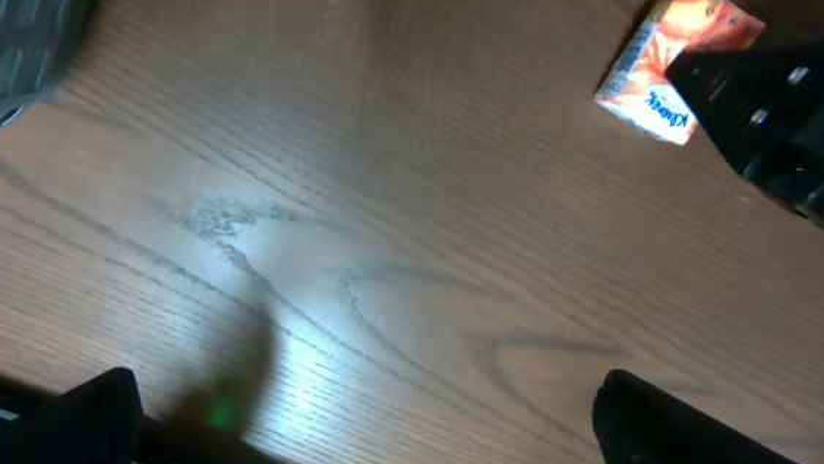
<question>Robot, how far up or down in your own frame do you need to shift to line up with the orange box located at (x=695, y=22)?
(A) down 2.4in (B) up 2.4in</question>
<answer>B</answer>
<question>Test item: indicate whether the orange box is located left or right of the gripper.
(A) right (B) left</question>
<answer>A</answer>
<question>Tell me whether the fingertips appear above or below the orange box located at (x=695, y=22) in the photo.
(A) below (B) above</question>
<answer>A</answer>
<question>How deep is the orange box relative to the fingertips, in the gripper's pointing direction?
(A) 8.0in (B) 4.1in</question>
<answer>A</answer>
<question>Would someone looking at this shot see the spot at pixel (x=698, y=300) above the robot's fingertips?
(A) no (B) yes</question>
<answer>B</answer>
